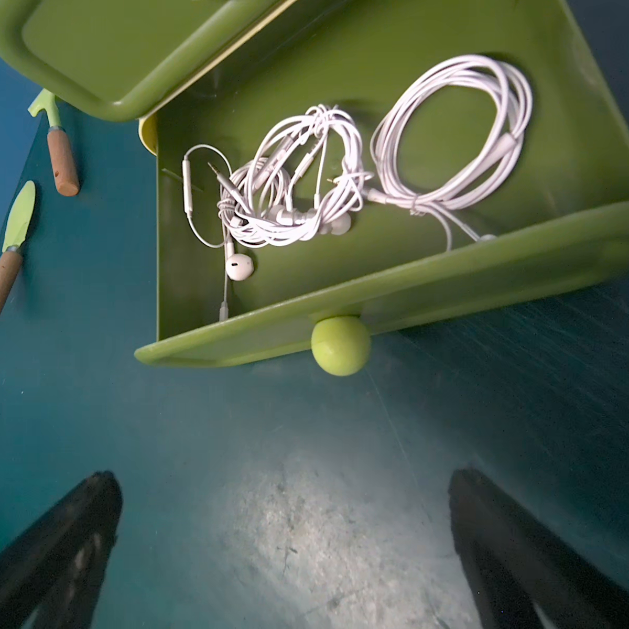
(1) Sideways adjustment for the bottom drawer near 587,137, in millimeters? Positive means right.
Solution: 110
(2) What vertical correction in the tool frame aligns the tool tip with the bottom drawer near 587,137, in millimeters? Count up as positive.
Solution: 80
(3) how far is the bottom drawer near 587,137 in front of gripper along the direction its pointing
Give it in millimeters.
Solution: 73
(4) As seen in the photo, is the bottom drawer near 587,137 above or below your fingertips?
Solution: above
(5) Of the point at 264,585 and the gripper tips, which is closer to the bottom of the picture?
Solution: the point at 264,585
